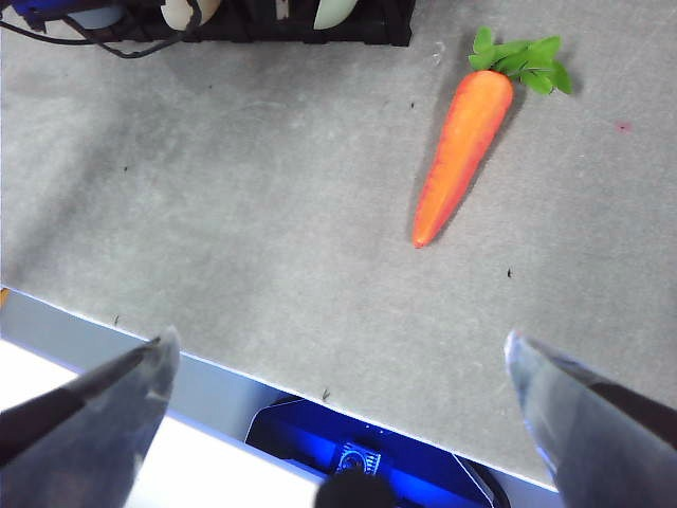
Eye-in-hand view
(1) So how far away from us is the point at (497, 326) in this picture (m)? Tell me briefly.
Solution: About 0.338 metres from the camera.
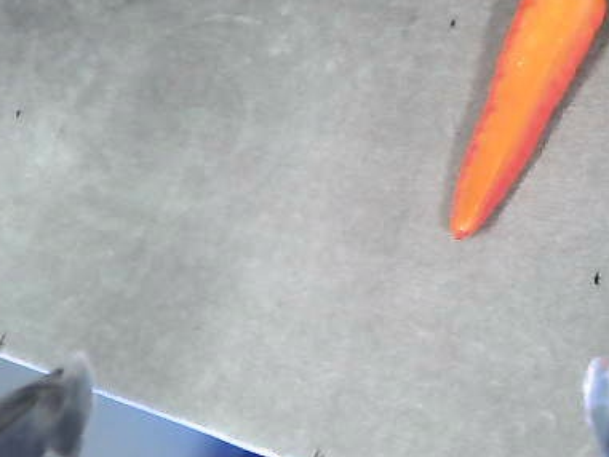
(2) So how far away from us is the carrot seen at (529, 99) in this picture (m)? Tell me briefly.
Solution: About 0.346 metres from the camera.
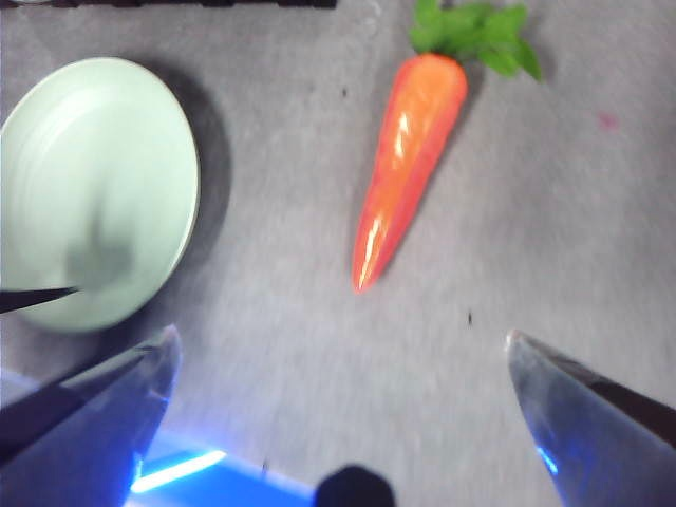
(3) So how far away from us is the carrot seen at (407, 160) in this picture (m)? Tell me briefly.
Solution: About 0.271 metres from the camera.
